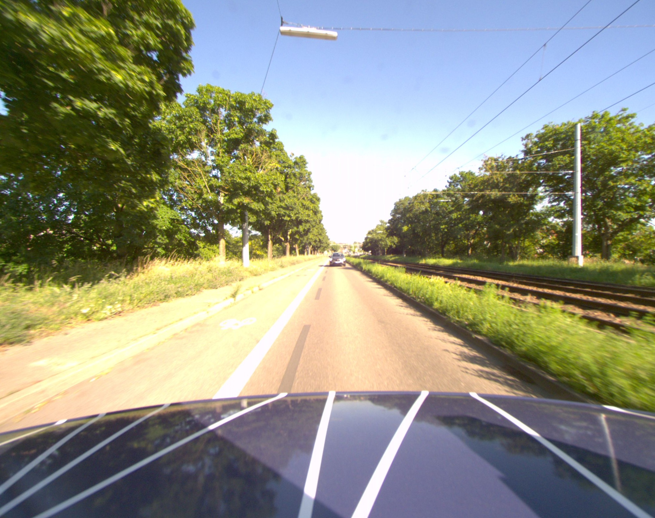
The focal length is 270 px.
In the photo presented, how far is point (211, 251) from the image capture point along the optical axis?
61.7 meters

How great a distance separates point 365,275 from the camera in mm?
18276

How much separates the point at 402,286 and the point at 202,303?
6.74 m

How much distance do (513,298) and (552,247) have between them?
3220cm

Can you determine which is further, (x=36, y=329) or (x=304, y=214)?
(x=304, y=214)

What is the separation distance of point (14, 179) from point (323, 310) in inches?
309

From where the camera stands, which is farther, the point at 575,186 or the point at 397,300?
the point at 575,186

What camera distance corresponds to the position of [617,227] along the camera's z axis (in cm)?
2400

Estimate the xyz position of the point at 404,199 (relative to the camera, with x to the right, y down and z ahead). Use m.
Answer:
(16.75, -12.97, 58.99)

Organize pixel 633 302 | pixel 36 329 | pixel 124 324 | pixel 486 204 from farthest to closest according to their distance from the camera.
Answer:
1. pixel 486 204
2. pixel 633 302
3. pixel 124 324
4. pixel 36 329

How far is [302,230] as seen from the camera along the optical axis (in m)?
37.8

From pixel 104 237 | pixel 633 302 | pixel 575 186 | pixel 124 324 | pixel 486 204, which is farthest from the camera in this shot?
pixel 486 204

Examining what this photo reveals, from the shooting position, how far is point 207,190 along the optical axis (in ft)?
48.9

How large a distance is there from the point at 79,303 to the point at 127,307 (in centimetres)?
93

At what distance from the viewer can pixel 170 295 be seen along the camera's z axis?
848 centimetres

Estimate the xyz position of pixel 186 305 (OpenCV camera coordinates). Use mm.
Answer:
(-4400, 1433, 8697)

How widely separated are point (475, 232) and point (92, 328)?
52240mm

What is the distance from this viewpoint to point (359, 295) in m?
10.4

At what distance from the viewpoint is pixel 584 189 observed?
2290 cm

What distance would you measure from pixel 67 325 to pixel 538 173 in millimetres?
32111

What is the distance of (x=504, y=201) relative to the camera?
27.3 m

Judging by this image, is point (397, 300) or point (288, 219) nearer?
point (397, 300)

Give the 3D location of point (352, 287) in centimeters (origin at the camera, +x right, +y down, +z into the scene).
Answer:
(119, 130, 1279)
